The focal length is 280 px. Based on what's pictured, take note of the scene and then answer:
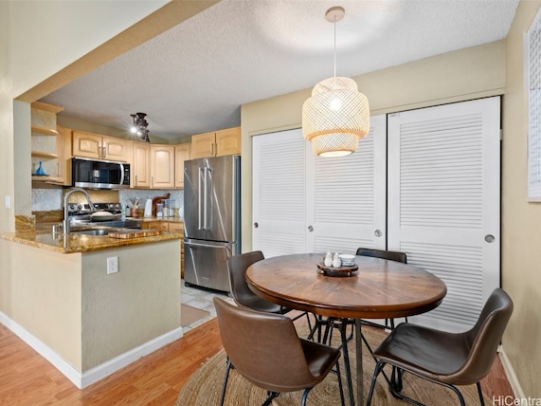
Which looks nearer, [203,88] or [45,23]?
[45,23]

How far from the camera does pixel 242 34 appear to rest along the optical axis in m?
2.04

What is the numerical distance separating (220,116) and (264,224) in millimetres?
1775

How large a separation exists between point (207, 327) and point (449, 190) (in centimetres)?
245

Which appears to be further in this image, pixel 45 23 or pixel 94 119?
pixel 94 119

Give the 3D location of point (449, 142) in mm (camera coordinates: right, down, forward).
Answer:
(1491, -501, 2335)

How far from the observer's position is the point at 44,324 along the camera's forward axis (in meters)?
2.07

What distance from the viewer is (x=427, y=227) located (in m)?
2.42

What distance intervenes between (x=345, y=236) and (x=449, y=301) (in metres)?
1.00

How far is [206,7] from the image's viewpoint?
1356 mm

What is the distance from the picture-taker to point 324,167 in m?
2.90

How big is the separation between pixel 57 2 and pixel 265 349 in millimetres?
2677

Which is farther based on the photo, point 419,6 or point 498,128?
point 498,128

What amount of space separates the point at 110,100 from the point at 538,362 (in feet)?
14.2

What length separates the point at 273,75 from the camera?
2.69 m

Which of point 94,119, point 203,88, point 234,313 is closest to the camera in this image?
point 234,313

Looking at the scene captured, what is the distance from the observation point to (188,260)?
3.84 m

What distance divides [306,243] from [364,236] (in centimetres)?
63

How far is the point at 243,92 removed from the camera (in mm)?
3106

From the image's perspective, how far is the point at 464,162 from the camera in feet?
7.47

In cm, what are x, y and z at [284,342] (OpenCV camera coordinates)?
(5, 52, 104)

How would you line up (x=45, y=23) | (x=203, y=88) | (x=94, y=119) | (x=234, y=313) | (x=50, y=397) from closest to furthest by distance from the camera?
1. (x=234, y=313)
2. (x=50, y=397)
3. (x=45, y=23)
4. (x=203, y=88)
5. (x=94, y=119)

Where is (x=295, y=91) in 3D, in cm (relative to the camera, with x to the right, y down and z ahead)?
(27, -123, 307)
